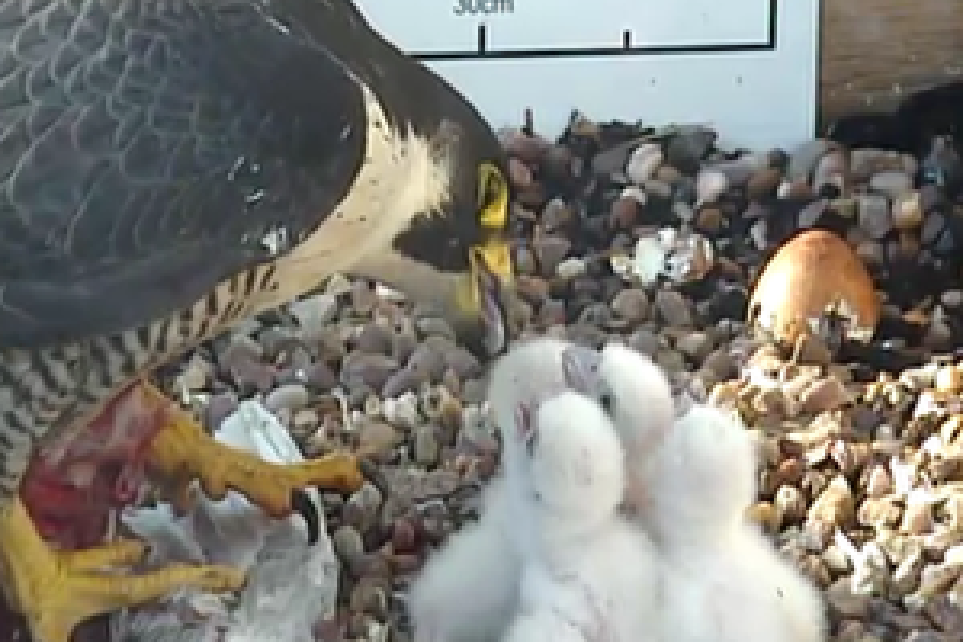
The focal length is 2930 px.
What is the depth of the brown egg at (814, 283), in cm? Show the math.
Endpoints: (747, 303), (880, 303)
True size ≈ 15.6 cm
Size in the image = 880 − 747 = 133 px
Distance = focal length × true size ÷ size in the image = 2930 × 15.6 ÷ 133 = 343.7 cm
